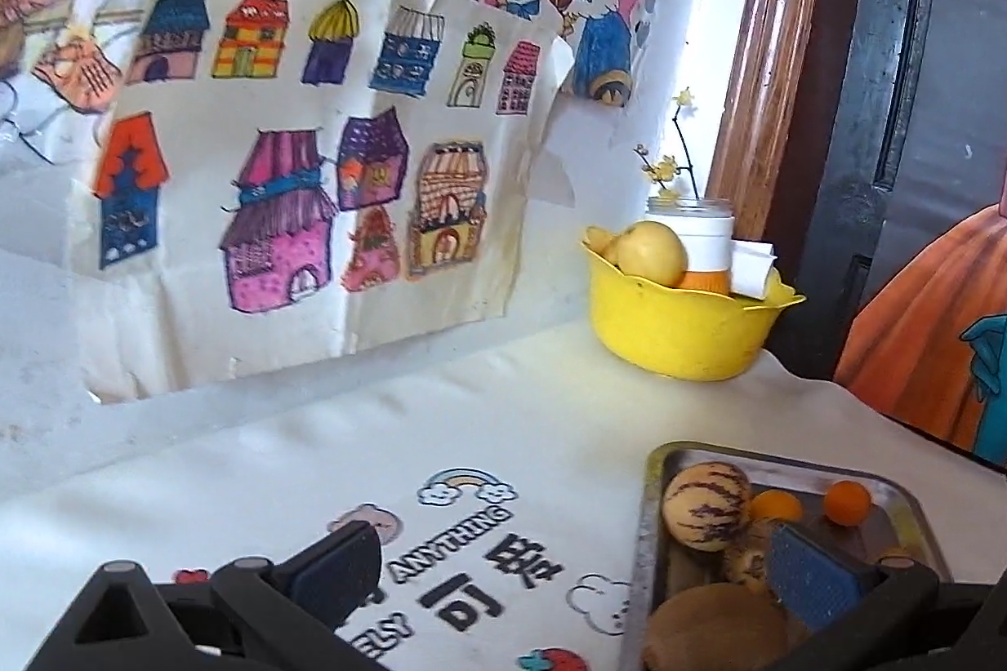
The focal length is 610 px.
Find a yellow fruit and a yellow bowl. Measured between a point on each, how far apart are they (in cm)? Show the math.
Yellow fruit: pixel (647, 250), depth ≈ 47.1 cm
Yellow bowl: pixel (688, 335), depth ≈ 50.3 cm
Offset in the image plane ≈ 7.6 cm
Depth offset = 50.3 - 47.1 = 3.2 cm
Distance = sqrt(offset in the image plane^2 + depth offset^2) = sqrt(7.6^2 + 3.2^2) = 8.2 cm
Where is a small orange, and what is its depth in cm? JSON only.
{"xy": [846, 504], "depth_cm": 36.7}
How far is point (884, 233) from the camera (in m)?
0.74
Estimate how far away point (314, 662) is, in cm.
6.4
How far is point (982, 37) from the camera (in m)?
0.58
